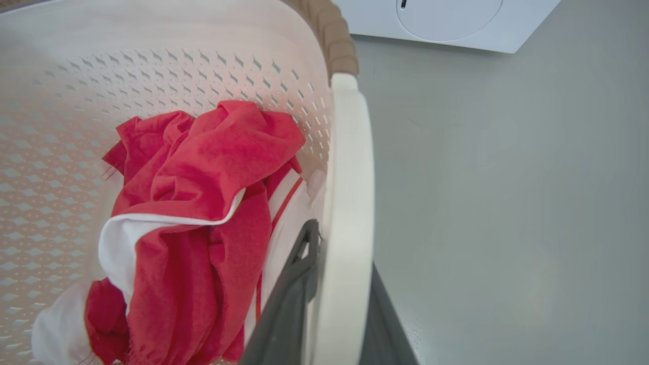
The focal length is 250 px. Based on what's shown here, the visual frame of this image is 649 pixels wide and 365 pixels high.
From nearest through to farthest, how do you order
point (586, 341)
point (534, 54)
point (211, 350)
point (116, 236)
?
point (116, 236) → point (211, 350) → point (586, 341) → point (534, 54)

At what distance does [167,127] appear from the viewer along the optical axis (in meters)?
0.20

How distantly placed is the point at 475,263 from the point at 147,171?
1.200 ft

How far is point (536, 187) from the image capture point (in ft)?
1.02

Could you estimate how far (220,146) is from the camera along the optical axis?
0.436 feet

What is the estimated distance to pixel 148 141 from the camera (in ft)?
0.68

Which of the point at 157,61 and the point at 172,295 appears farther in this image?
the point at 157,61

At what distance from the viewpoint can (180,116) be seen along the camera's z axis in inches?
7.51

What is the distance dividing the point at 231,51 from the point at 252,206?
0.09m

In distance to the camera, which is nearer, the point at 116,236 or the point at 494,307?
the point at 116,236

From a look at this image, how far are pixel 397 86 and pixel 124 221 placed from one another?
350 mm

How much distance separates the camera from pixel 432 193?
33.3 cm

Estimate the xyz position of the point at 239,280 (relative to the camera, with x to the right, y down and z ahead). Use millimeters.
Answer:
(-47, 53, 138)

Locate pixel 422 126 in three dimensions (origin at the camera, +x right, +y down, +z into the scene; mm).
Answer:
(137, -80, 345)

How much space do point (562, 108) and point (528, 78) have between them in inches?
2.33

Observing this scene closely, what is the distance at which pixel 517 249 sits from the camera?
0.995 feet

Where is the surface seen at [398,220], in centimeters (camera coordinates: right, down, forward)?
(10.0, 4.9, 33.5)

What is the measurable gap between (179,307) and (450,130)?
0.35 m

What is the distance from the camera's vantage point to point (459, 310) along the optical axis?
30.3cm

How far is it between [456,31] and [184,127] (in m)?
0.32

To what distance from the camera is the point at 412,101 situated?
0.35 m

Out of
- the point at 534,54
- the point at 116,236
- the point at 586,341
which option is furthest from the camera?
the point at 534,54

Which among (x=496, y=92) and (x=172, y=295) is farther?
(x=496, y=92)
